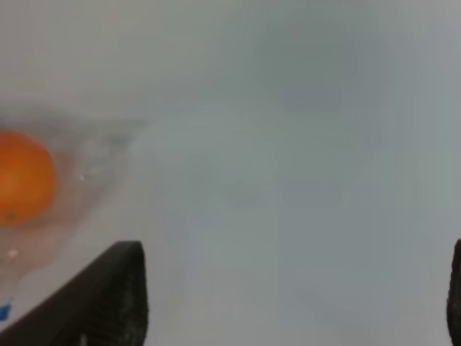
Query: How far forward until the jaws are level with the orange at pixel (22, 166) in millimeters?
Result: 294
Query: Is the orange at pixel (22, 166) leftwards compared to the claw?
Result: Yep.
